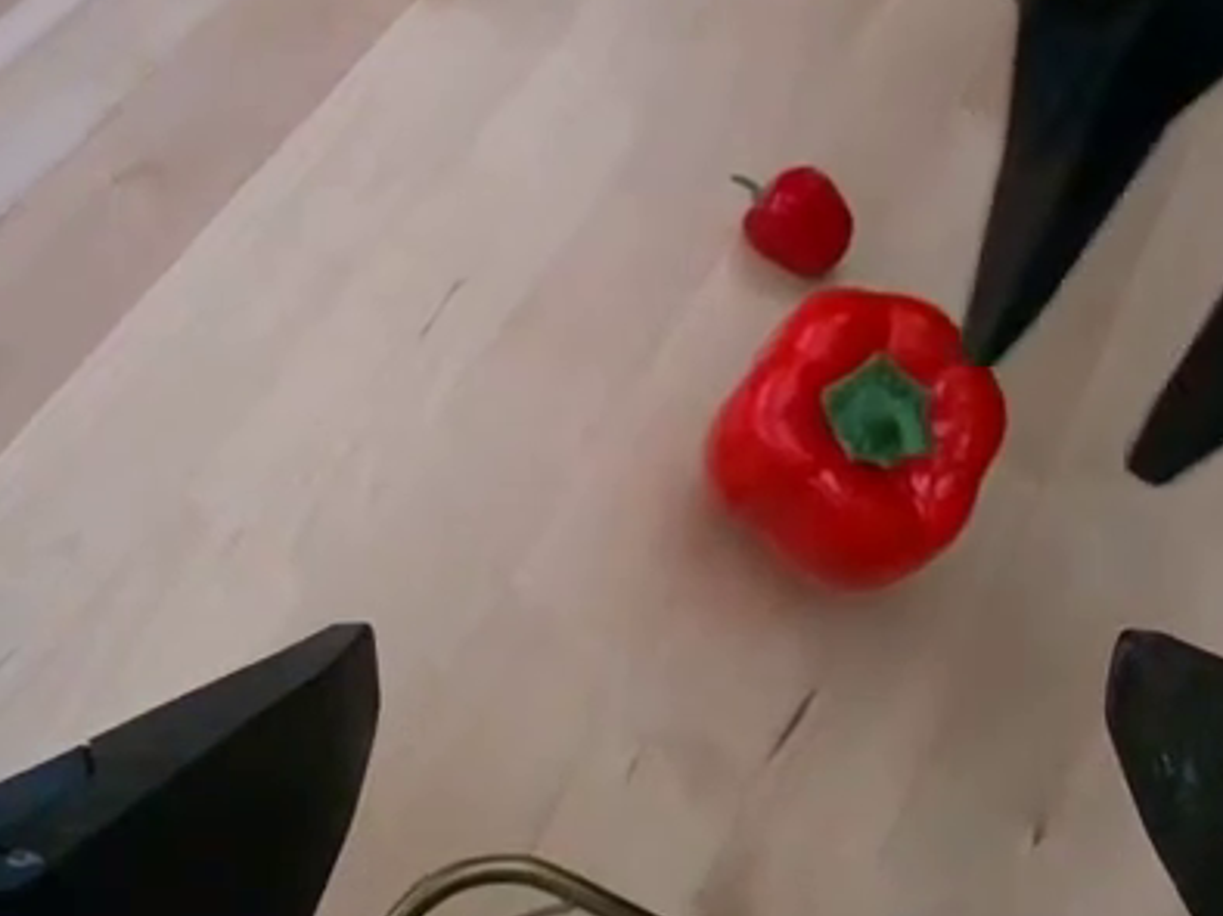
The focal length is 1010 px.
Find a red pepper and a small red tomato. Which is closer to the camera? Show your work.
Red pepper: at (858, 430), depth ≈ 25.8 cm
Small red tomato: at (796, 222), depth ≈ 33.8 cm
Comparison: 25.8 < 33.8
Closer to the camera: red pepper
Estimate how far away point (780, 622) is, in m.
0.318
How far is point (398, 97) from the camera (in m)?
0.340
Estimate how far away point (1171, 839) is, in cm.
9.4
